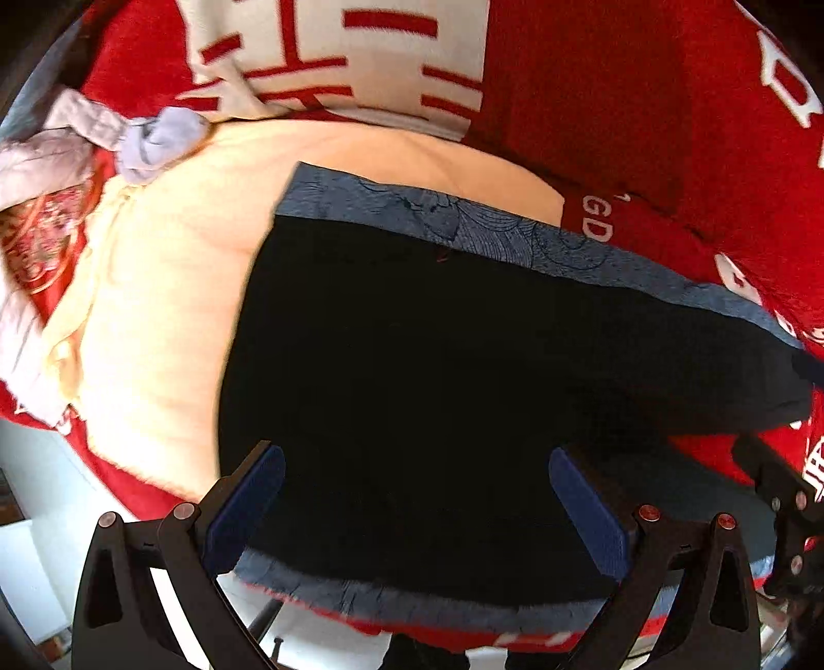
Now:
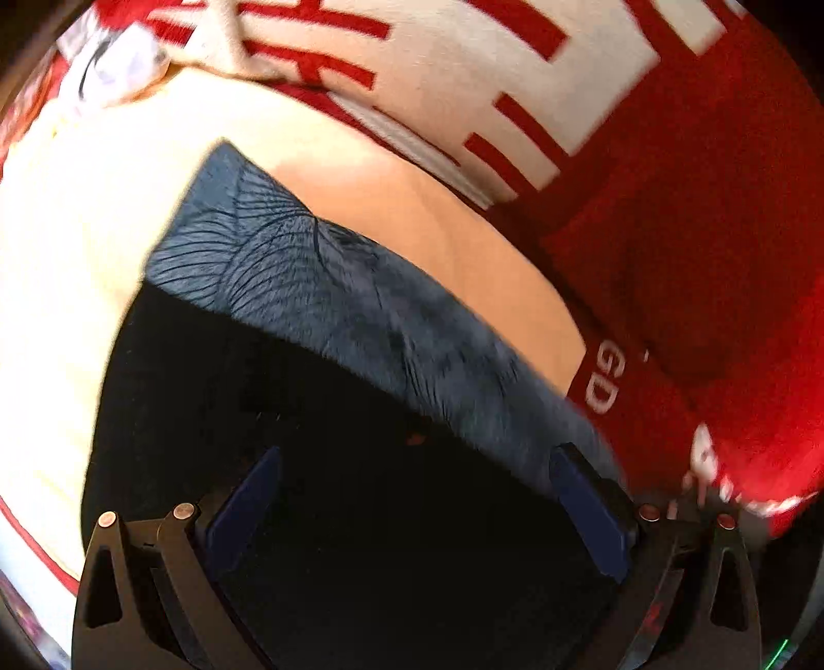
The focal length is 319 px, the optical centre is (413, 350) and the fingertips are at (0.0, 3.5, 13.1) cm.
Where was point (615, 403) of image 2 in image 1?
[614, 234]
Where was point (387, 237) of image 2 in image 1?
[414, 181]
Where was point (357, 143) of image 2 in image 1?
[361, 130]
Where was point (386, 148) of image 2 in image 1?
[379, 126]
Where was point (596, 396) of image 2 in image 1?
[593, 232]
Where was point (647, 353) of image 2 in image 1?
[627, 196]
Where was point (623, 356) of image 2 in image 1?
[607, 202]
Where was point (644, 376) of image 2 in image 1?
[630, 210]
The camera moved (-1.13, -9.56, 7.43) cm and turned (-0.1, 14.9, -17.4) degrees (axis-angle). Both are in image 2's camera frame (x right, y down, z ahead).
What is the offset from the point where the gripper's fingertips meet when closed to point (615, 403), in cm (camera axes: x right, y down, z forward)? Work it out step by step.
In image 1: (614, 234)
Lens distortion: too large to triangulate
Depth ≈ 19.3 cm
Right of the camera ≈ 14.4 cm
Down from the camera ≈ 3.8 cm
Offset = (right, down, depth) - fingertips = (14.4, 3.8, 19.3) - (0.0, 3.5, 13.1) = (14.4, 0.3, 6.2) cm
Is that point where the fingertips would close? no
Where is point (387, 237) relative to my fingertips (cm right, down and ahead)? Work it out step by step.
In image 1: (414, 181)
Lens distortion: too large to triangulate
Depth ≈ 15.6 cm
Right of the camera ≈ -1.3 cm
Down from the camera ≈ -5.7 cm
Offset = (right, down, depth) - fingertips = (-1.3, -5.7, 15.6) - (0.0, 3.5, 13.1) = (-1.3, -9.2, 2.5) cm
Is that point where the fingertips would close? no
